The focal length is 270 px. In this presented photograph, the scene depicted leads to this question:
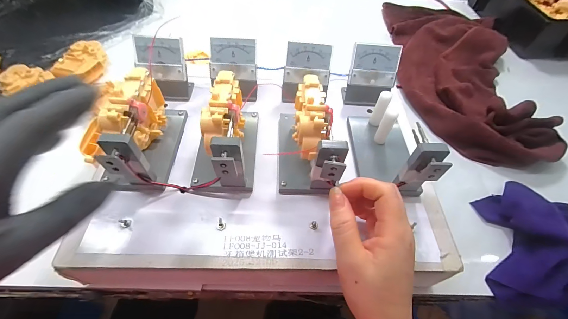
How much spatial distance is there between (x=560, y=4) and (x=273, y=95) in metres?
0.760

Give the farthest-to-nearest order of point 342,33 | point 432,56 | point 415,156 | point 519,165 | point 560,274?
point 342,33, point 432,56, point 519,165, point 560,274, point 415,156

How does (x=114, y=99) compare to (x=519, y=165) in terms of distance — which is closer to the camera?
(x=114, y=99)

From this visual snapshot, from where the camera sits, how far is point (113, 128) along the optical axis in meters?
0.262

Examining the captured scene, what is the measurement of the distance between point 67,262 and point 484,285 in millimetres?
459

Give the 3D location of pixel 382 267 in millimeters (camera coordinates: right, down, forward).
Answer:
(77, 84, 211)

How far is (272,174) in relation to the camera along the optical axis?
0.324 metres

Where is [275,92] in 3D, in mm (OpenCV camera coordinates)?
(-13, -102, 413)

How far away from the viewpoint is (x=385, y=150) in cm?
34.2

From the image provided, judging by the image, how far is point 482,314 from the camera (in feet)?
2.377

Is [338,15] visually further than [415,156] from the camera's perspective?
Yes

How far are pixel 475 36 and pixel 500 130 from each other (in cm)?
28.9

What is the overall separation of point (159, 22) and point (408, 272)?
712mm

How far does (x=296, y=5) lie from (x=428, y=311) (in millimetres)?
917

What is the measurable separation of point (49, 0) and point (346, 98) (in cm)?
70.3

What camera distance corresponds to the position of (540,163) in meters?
0.432

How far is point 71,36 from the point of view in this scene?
53.4cm

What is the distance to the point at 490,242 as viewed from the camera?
0.357 m

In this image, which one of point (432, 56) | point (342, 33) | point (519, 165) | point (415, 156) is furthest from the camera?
point (342, 33)

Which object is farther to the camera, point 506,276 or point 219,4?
point 219,4

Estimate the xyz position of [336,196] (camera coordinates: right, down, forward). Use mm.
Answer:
(46, 32, 238)

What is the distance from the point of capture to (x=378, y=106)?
1.130 ft

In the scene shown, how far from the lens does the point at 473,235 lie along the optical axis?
1.204 ft
